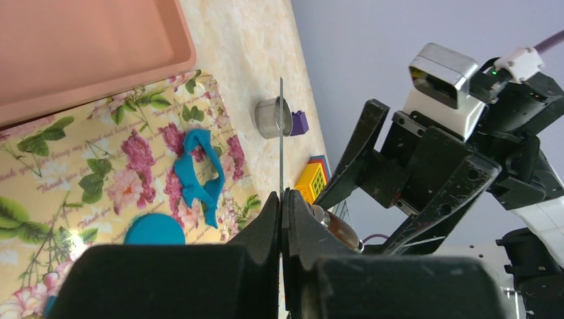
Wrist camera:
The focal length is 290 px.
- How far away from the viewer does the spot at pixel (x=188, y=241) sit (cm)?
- 30.2 centimeters
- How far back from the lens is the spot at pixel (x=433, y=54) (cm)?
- 20.9 centimeters
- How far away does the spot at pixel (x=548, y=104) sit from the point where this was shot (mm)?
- 237 millimeters
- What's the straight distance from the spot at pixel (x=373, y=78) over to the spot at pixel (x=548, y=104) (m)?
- 0.549 meters
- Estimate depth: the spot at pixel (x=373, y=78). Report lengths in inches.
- 29.9 inches
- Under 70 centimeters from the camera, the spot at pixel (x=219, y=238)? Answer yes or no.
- yes
